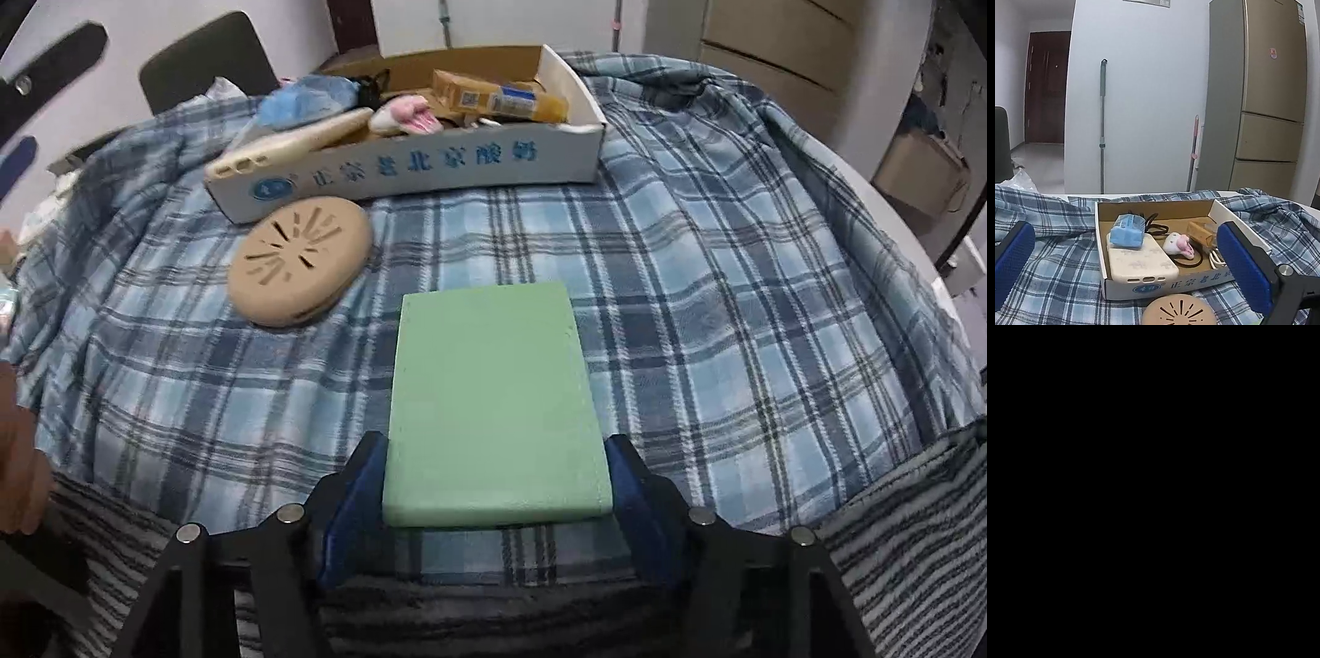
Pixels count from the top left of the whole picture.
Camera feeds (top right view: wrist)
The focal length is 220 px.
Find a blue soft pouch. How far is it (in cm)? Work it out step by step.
Position in the image: (1128, 231)
Opposite edges: (1112, 228), (1144, 234)
Span in the image = √((1144 - 1112)² + (234 - 228)²) = 33 px
Physical span ≈ 4.2 cm
Distance from the camera = focal length · physical span / span in the image = 220 · 4.2 / 33 = 28.0 cm
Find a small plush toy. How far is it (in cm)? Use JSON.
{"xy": [1178, 243], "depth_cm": 29.6}
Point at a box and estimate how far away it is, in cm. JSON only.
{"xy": [1162, 286], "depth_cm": 21.6}
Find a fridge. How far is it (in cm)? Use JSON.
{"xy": [1258, 86], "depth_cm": 94.2}
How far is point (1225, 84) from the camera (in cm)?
114.8
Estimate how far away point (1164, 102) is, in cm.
141.7
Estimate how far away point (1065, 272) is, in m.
0.26
